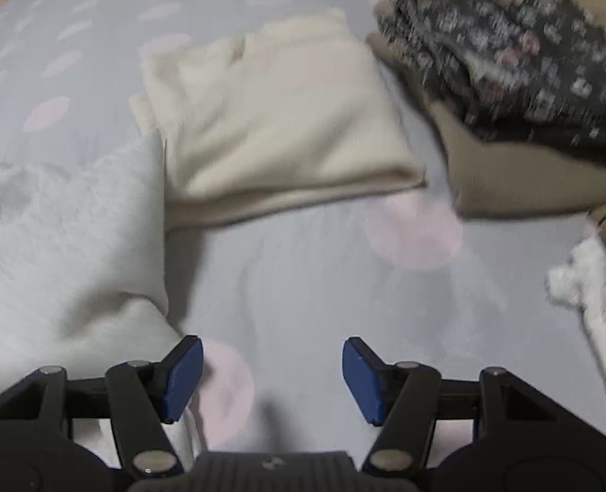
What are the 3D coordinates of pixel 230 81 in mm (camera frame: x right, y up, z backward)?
(-60, 140, -319)

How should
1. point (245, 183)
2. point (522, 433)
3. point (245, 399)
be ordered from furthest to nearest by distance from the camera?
point (245, 183) > point (245, 399) > point (522, 433)

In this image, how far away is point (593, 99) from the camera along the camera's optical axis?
0.233 metres

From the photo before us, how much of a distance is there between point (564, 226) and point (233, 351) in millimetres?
265

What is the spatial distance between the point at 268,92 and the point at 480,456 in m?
0.304

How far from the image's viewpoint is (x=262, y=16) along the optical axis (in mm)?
470

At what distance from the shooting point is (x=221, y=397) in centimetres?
22.4

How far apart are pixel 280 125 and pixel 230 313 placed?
0.139m

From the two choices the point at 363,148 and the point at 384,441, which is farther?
the point at 363,148

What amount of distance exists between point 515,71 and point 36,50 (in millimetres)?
700

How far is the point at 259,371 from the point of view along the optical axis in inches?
9.13

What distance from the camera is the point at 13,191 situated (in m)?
0.293

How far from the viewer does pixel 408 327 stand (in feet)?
0.789

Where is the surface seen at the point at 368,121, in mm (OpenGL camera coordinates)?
(50, 94, -292)

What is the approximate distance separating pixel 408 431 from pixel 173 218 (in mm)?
252

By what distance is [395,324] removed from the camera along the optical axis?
9.54 inches

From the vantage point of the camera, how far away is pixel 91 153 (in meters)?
0.348

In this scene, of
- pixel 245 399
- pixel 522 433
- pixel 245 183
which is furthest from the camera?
pixel 245 183

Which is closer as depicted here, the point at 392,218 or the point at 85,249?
the point at 85,249

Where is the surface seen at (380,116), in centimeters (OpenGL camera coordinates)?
(6.0, 9.9, -29.4)

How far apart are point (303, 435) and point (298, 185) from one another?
0.170 meters

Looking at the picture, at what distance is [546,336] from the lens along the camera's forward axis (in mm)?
227
